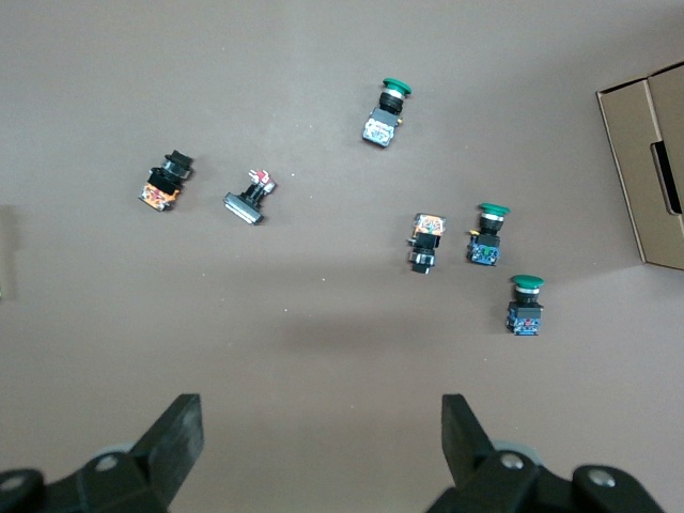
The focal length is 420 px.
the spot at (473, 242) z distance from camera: 53.8 cm
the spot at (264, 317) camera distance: 56.4 cm
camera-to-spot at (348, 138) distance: 53.1 cm
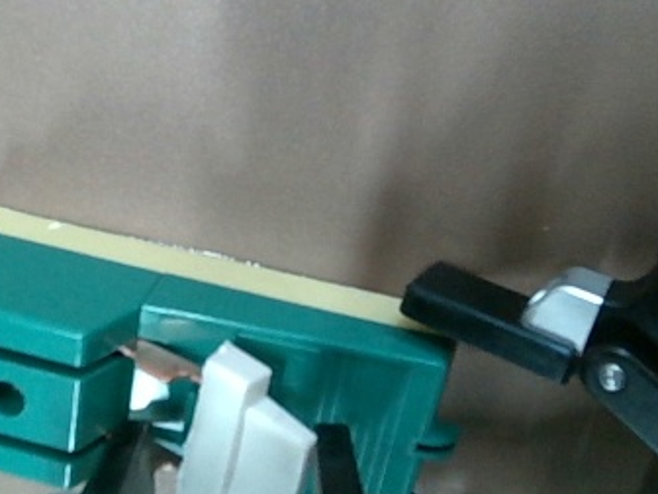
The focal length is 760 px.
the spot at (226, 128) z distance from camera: 17.5 cm
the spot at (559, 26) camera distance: 16.1 cm
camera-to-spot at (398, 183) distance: 17.6 cm
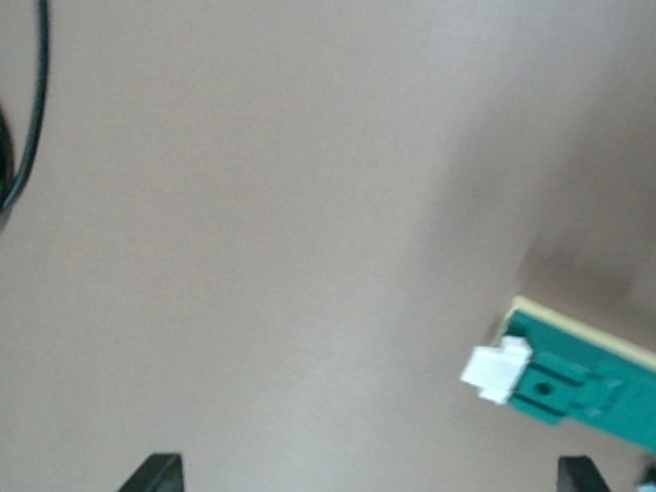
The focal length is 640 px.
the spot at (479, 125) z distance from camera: 33.1 cm
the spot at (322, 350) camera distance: 41.6 cm
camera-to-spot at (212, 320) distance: 43.8 cm
